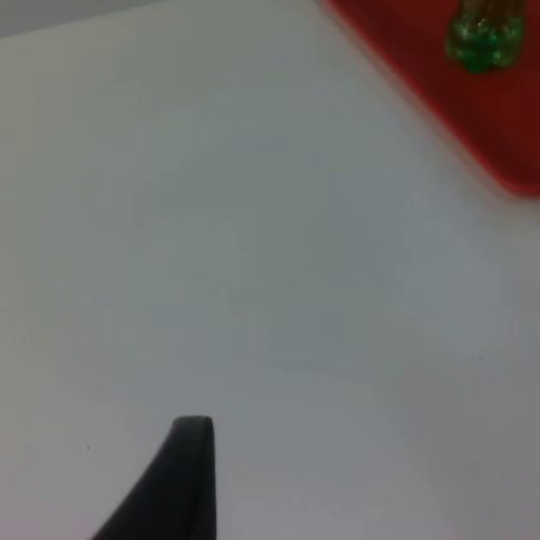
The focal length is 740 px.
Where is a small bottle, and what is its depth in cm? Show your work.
Position in the image: (487, 24)
Edges: (459, 8), (523, 18)
Size in pixels = sqrt((523 - 459)^2 + (18 - 8)^2) = 65 px
Actual size: about 5.0 cm
Depth = focal length * actual size / size in pixels = 740 * 5.0 / 65 = 56.9 cm
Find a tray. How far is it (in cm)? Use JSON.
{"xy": [538, 121], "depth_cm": 57.9}
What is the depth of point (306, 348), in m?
0.467
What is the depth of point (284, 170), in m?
0.575
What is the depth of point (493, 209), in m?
0.529
